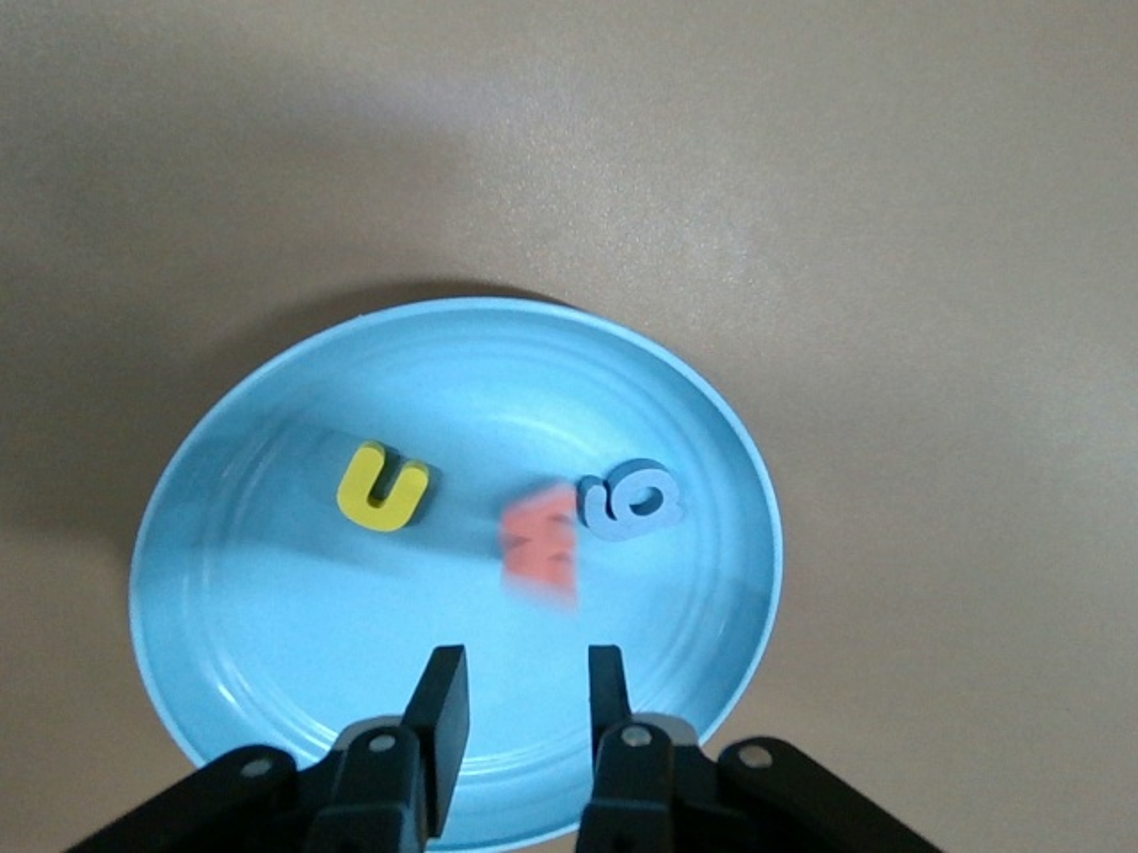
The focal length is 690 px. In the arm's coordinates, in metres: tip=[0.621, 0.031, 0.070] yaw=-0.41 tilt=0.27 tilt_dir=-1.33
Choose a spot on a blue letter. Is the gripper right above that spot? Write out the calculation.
Blue letter: pixel (630, 503)
Going straight down, the gripper lands at: (503, 546)
Error right in the image ≈ 0.042 m
Error up in the image ≈ 0.013 m
Image right, in the arm's axes = (cos(yaw), sin(yaw)) = (cos(-0.41), sin(-0.41)) = (0.917, -0.399)
Image up, in the arm's axes = (-sin(yaw), cos(yaw)) = (0.399, 0.917)
Move = error right × image right + error up × image up = 0.042 × (0.917, -0.399) + 0.013 × (0.399, 0.917) = (0.044, -0.005) m
Goal = tip + move = (0.621, 0.031) + (0.044, -0.005) = (0.665, 0.026) m
Distance to move = √(0.044² + (-0.005)²) = 0.044 m
Lined up (within 0.02 m)? 0.044 ≥ 0.02, so no
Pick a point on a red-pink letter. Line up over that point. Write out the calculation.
Red-pink letter: pixel (541, 541)
Going straight down, the gripper lands at: (503, 546)
Error right in the image ≈ 0.013 m
Error up in the image ≈ 0.001 m
Image right, in the arm's axes = (cos(yaw), sin(yaw)) = (cos(-0.41), sin(-0.41)) = (0.917, -0.399)
Image up, in the arm's axes = (-sin(yaw), cos(yaw)) = (0.399, 0.917)
Move = error right × image right + error up × image up = 0.013 × (0.917, -0.399) + 0.001 × (0.399, 0.917) = (0.012, -0.004) m
Goal = tip + move = (0.621, 0.031) + (0.012, -0.004) = (0.633, 0.027) m
Distance to move = √(0.012² + (-0.004)²) = 0.013 m
Lined up before moving (within 0.02 m)? 0.013 < 0.02, so yes
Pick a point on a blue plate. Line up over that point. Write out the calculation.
Blue plate: pixel (216, 589)
Going straight down, the gripper lands at: (503, 546)
Error right in the image ≈ -0.087 m
Error up in the image ≈ -0.001 m
Image right, in the arm's axes = (cos(yaw), sin(yaw)) = (cos(-0.41), sin(-0.41)) = (0.917, -0.399)
Image up, in the arm's axes = (-sin(yaw), cos(yaw)) = (0.399, 0.917)
Move = error right × image right + error up × image up = -0.087 × (0.917, -0.399) + (-0.001) × (0.399, 0.917) = (-0.080, 0.034) m
Goal = tip + move = (0.621, 0.031) + (-0.080, 0.034) = (0.541, 0.065) m
Distance to move = √((-0.080)² + 0.034²) = 0.087 m
Lined up before moving (within 0.02 m)? 0.087 ≥ 0.02, so no
